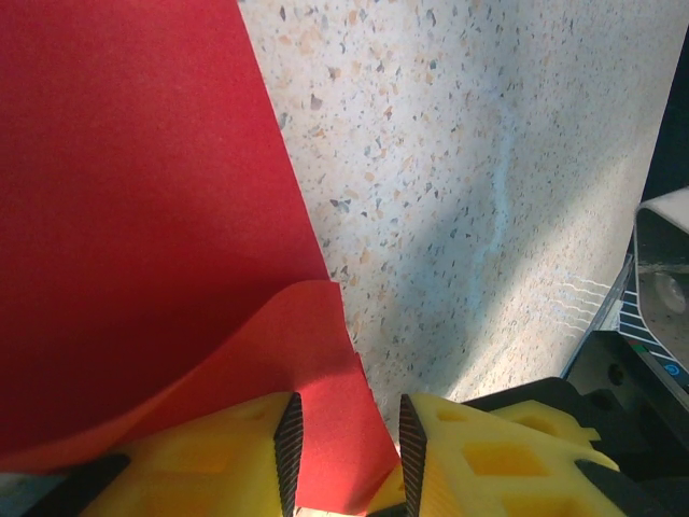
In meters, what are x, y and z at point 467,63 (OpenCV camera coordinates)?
(0.035, -0.055, 0.118)

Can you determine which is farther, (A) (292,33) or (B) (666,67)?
(B) (666,67)

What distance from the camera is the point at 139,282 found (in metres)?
0.061

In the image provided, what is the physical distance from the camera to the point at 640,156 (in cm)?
41.6

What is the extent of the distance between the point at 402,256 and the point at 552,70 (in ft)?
0.379

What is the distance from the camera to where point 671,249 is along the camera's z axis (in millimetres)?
89

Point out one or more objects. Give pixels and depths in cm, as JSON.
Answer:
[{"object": "red paper", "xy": [140, 194], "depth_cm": 5.8}]

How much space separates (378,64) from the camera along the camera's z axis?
0.090 m

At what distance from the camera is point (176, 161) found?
0.199ft

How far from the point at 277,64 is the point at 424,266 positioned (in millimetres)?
78

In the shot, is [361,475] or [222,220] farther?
[361,475]

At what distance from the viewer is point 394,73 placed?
0.095 m

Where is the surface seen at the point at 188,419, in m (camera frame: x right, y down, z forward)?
(-0.028, 0.029, 0.074)

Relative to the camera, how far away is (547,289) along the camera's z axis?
26.3 centimetres

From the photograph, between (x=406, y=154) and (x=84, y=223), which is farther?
(x=406, y=154)

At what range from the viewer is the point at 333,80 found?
82 mm

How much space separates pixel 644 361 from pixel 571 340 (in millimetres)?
292

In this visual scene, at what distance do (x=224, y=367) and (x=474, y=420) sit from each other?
46 millimetres
